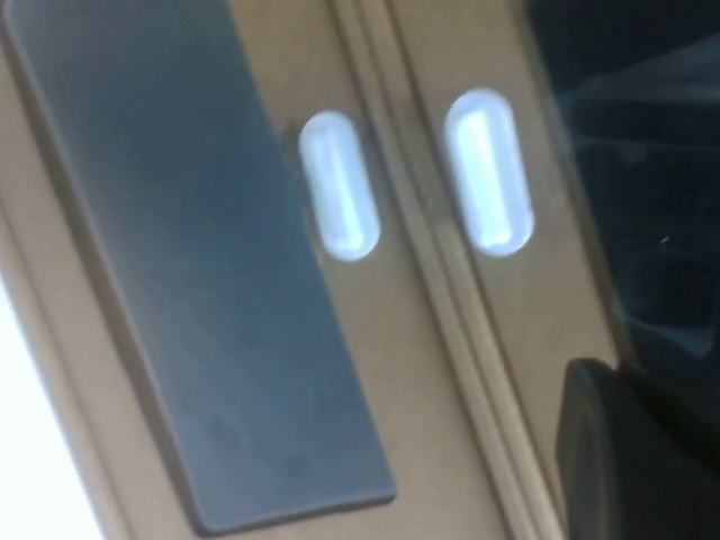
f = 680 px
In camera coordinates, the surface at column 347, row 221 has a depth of 18.9cm.
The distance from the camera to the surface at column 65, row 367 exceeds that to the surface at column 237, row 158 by 3.8cm.
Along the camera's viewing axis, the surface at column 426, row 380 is 20.4cm out.
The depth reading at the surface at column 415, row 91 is 18.0cm.
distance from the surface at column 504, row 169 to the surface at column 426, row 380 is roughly 6.7cm
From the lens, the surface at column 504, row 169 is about 18.1cm away.
